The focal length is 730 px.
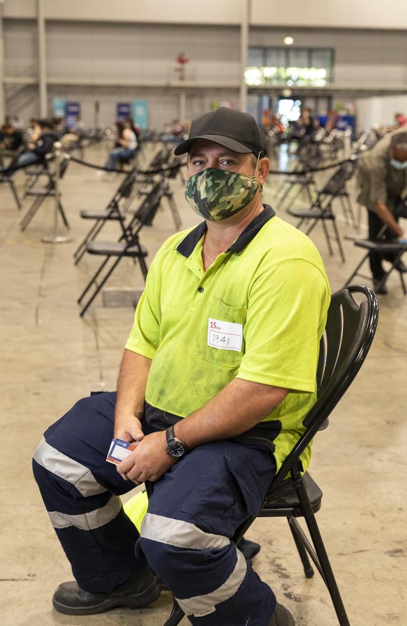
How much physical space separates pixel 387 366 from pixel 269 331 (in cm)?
269

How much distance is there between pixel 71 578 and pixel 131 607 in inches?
9.7

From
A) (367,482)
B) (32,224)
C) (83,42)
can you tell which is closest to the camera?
(367,482)

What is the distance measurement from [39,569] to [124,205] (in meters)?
8.55

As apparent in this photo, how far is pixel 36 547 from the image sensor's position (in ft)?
7.72

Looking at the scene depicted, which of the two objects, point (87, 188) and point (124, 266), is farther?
point (87, 188)

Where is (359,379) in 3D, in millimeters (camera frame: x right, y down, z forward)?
(849, 362, 3988)

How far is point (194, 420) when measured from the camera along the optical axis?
68.2 inches

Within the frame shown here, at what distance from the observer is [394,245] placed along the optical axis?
5.34 metres

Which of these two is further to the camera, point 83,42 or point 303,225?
point 83,42

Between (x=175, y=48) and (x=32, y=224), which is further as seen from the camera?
(x=175, y=48)

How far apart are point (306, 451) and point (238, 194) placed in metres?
0.68

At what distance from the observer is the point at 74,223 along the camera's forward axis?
928cm

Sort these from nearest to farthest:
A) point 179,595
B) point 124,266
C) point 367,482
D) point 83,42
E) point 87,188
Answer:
point 179,595, point 367,482, point 124,266, point 87,188, point 83,42

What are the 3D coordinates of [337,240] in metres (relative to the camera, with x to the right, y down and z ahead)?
(1.33, -0.72, 7.28)

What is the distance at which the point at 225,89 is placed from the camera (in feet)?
105

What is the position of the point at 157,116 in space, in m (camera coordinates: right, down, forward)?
(-2.03, -8.64, 32.31)

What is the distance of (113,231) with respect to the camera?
874cm

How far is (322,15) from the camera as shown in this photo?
101 feet

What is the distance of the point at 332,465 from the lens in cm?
295

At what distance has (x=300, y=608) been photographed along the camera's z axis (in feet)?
6.81

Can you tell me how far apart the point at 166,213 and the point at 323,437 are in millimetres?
7866

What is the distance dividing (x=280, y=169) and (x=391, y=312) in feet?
42.6
